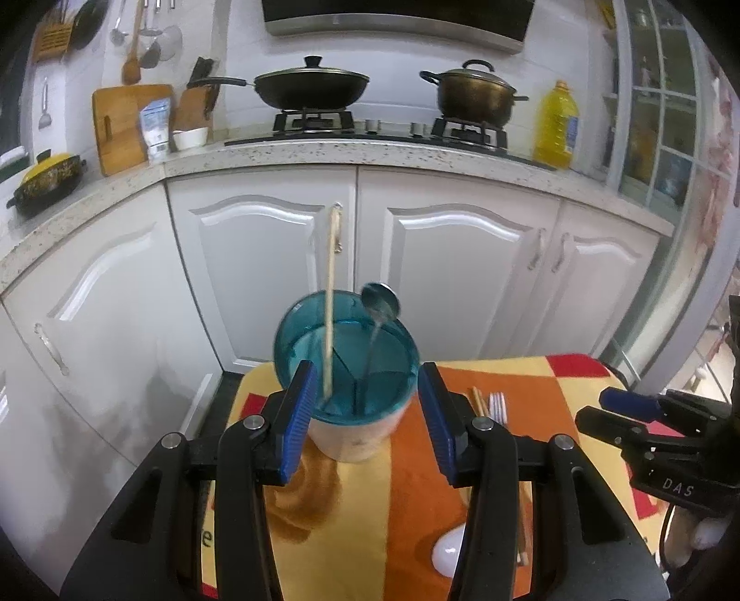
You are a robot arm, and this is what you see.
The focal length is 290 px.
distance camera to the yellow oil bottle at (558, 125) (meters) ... 0.696
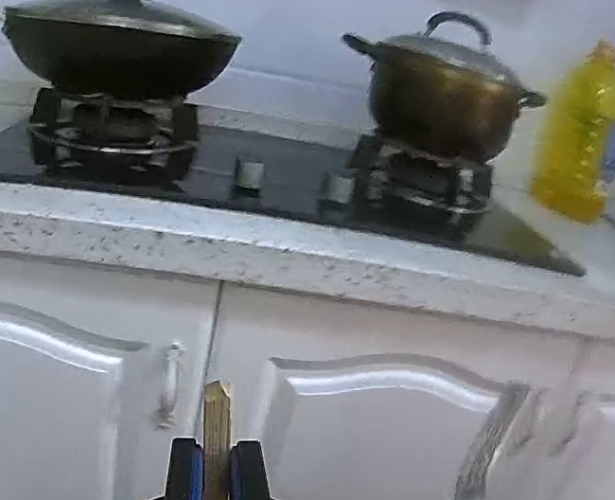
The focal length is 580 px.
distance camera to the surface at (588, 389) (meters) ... 0.688
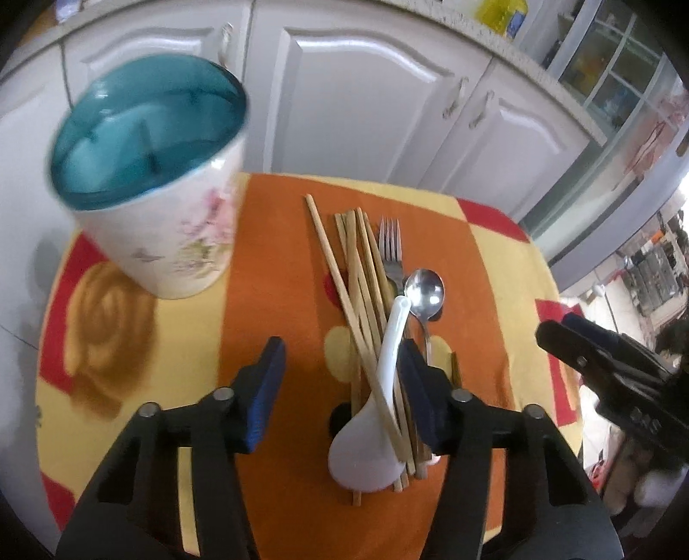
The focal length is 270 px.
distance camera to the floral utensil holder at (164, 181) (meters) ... 0.083
